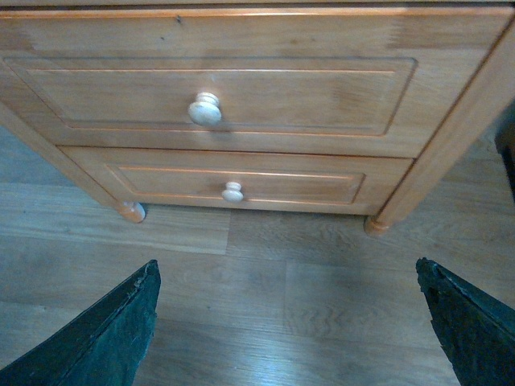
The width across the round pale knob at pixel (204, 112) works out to 24 mm.
